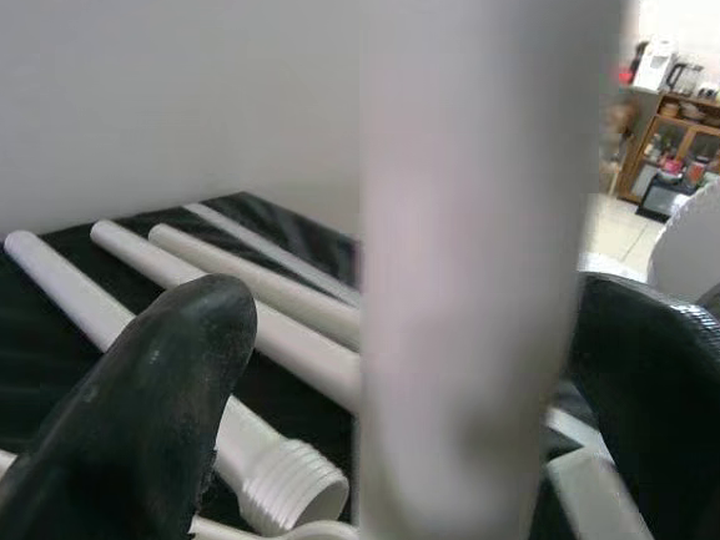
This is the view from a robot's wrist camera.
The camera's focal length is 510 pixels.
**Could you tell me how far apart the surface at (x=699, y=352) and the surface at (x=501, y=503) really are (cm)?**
About 3.3 cm

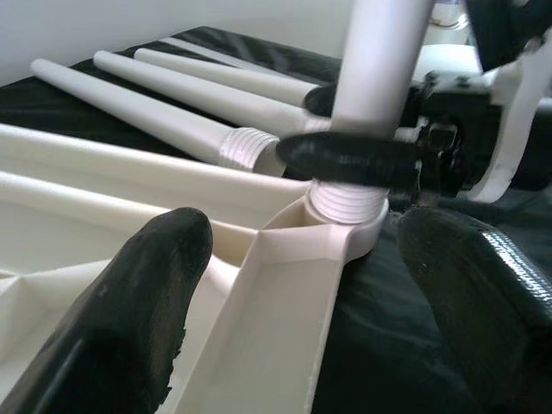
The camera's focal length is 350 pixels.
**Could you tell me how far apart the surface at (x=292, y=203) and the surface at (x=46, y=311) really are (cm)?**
About 16.2 cm

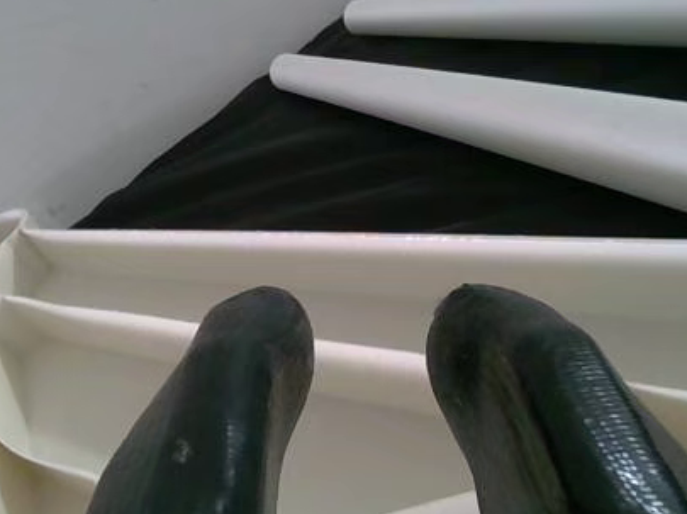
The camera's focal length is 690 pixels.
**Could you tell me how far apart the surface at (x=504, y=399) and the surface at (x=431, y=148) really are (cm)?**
About 33.7 cm

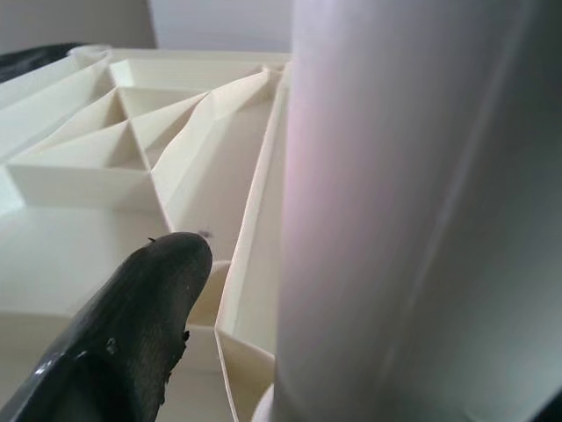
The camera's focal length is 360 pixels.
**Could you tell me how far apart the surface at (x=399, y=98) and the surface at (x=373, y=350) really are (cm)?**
About 4.8 cm

